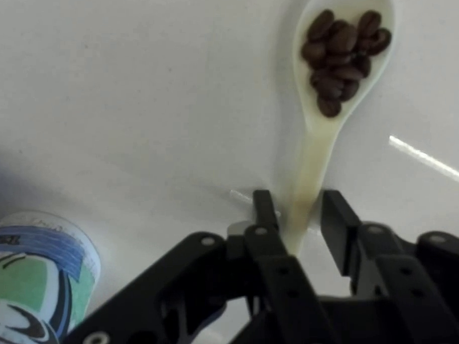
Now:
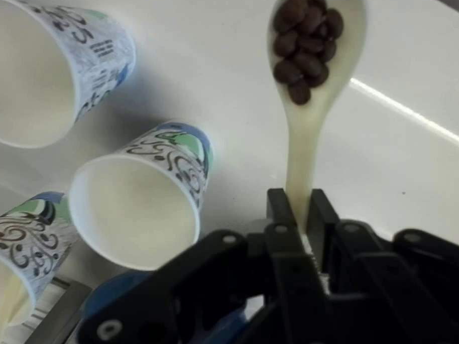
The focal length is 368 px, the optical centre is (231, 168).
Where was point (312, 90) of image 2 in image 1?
moved
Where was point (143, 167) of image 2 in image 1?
out of view
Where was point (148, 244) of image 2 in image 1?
out of view
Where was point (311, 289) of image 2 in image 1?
on the gripper
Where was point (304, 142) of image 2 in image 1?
moved
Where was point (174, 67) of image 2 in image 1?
[5, 124]
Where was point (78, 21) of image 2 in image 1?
out of view
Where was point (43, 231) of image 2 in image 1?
out of view
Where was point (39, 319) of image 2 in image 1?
out of view
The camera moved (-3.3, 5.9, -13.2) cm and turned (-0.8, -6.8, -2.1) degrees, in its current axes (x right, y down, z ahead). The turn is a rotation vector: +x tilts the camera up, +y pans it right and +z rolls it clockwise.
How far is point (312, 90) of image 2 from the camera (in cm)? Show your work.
Match in image 1: it moved, so can't triangulate
Estimated depth ≈ 15.5 cm
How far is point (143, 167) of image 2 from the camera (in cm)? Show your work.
Match in image 1: out of view, so can't triangulate
Estimated depth ≈ 22.2 cm
